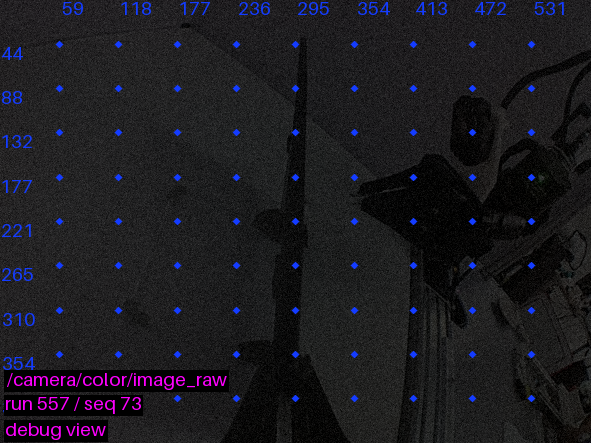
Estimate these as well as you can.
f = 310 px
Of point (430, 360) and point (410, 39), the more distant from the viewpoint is point (410, 39).
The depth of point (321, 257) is 16.2 in.
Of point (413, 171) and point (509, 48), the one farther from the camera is point (509, 48).
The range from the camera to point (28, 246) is 7.7 in.
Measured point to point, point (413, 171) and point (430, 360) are 11.8 in apart.
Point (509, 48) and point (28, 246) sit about 33.3 in from each other.
